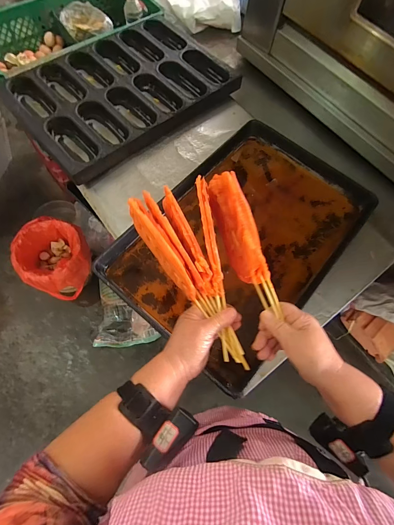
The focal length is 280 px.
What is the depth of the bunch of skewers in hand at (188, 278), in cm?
40.6
